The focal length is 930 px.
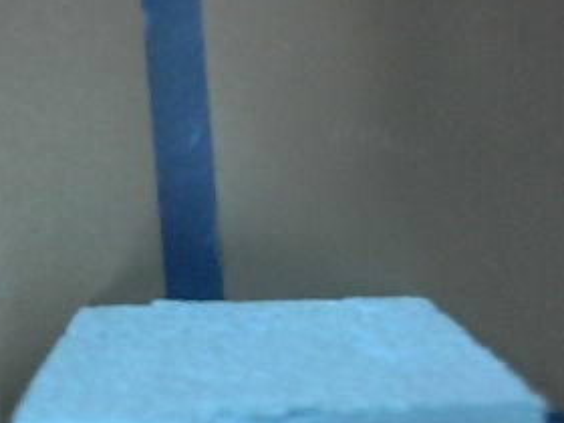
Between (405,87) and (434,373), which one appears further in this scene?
(405,87)

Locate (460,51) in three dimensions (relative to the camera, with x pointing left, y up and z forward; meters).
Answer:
(-0.030, 0.027, 0.159)

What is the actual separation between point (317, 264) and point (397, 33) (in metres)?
0.042

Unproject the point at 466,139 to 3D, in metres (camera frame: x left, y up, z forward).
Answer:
(-0.031, 0.012, 0.162)

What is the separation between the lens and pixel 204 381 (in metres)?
0.117

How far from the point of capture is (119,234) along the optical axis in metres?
0.159

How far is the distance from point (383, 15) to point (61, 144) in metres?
0.059

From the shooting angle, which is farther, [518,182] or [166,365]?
[518,182]

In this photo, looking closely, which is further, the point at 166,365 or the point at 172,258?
the point at 172,258

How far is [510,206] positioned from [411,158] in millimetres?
19

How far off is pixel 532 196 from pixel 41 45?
0.088 m

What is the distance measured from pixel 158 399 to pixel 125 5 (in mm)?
73

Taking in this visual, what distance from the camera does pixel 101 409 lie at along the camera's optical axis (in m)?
0.107

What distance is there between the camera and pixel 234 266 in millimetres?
161

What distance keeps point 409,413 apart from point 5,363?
8.2cm

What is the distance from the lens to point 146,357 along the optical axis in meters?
0.128

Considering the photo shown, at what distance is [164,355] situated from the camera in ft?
0.422

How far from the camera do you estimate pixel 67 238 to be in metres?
0.158

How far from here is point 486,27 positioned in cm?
15.9

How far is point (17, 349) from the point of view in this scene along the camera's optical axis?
160 mm

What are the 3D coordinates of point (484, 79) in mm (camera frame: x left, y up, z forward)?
(-34, 22, 160)
